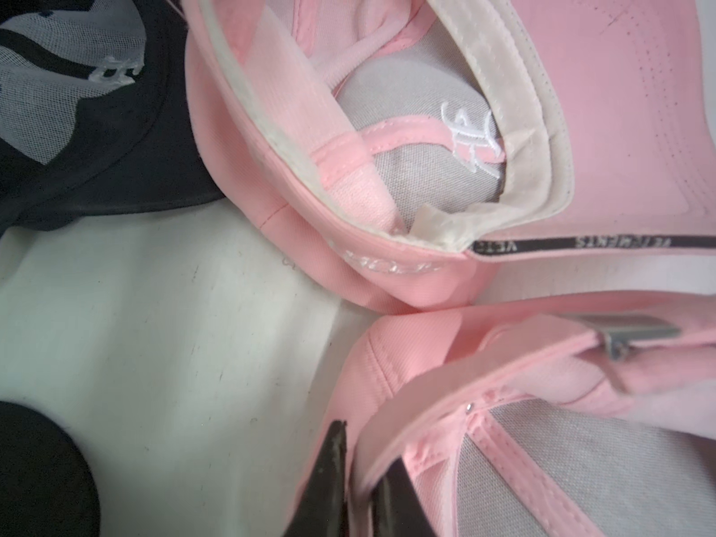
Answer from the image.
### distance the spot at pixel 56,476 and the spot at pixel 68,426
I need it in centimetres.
2.2

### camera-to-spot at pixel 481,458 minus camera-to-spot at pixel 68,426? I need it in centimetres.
-3.5

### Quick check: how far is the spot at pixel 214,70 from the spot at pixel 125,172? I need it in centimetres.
9.0

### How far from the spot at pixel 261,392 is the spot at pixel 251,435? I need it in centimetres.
1.8

